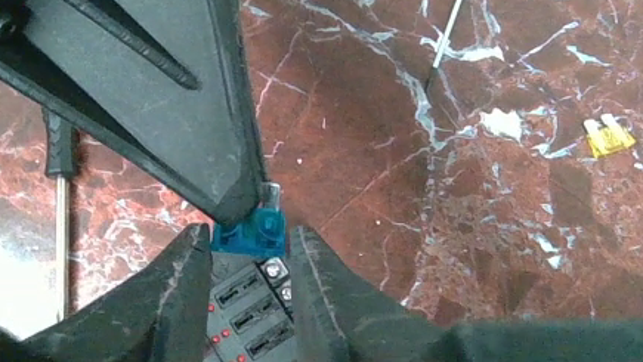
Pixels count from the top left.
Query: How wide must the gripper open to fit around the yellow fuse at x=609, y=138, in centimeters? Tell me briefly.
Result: For the yellow fuse at x=609, y=138, the width is 1.8 centimeters.
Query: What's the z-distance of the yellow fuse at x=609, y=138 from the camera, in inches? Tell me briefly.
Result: The distance from the camera to the yellow fuse at x=609, y=138 is 11.0 inches.
